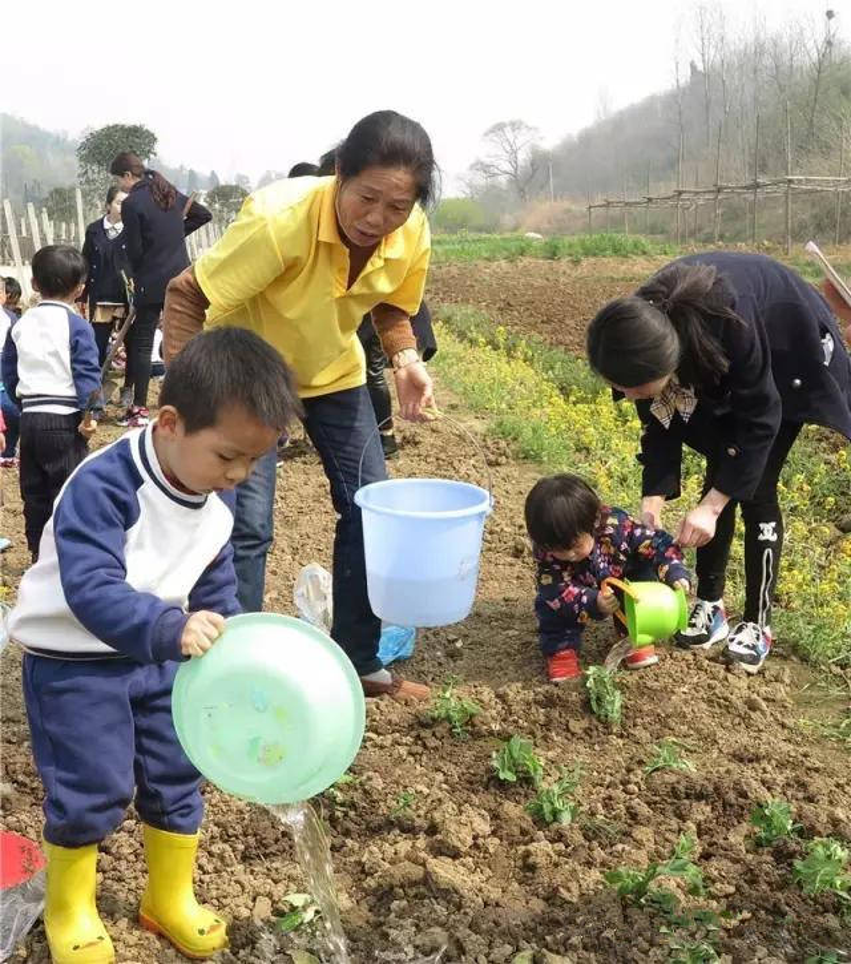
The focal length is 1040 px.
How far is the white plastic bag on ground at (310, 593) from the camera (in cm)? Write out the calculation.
Edge pixels: (313, 562), (313, 626)
True size ~ 21.8 cm
Size in the image = 626 - 562 = 64 px
Depth = focal length * true size / size in the image = 1040 * 21.8 / 64 = 354.2 cm
